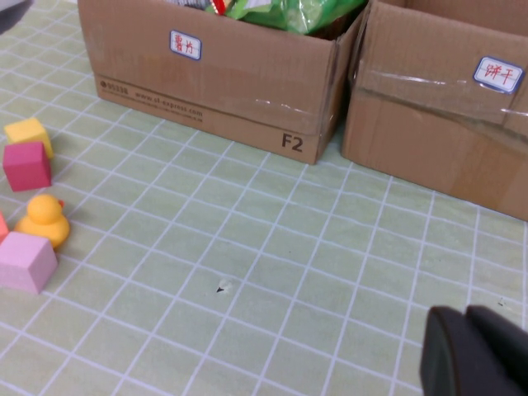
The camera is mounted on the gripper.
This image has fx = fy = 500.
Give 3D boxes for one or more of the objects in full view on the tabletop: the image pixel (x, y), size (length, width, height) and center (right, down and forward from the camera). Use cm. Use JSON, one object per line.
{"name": "yellow rubber duck", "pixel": [44, 218], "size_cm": [4.2, 2.9, 4.1], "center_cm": [-20.2, 2.4, 46.1]}

